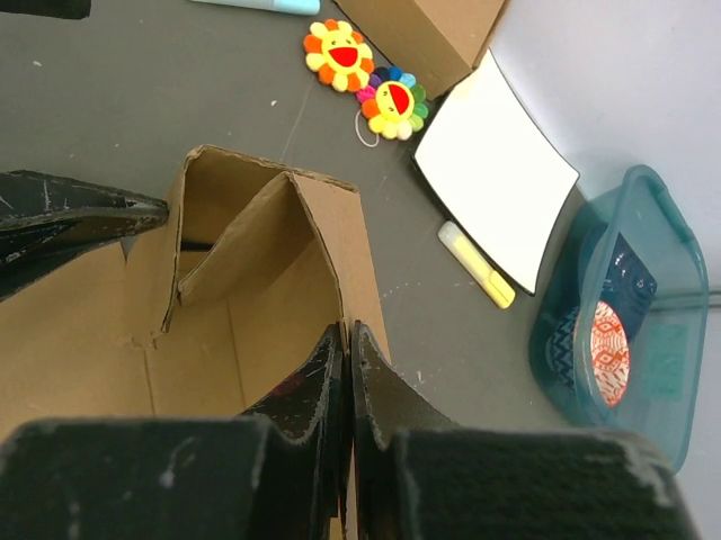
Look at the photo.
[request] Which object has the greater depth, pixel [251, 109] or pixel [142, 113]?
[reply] Pixel [251, 109]
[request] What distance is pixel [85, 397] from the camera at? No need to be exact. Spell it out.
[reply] Two hundred fifty-eight millimetres
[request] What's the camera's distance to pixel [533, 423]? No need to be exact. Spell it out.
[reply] Four hundred ninety-five millimetres
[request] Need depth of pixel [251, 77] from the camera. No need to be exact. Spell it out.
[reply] Three hundred fifty-eight millimetres
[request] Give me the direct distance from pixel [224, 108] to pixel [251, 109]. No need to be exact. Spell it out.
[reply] Twenty-two millimetres
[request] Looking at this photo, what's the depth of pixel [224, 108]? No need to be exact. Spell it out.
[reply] Three hundred forty millimetres
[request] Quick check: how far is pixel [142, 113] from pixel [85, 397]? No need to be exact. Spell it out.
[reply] One hundred ninety-one millimetres
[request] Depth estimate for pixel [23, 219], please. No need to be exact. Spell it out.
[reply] One hundred one millimetres
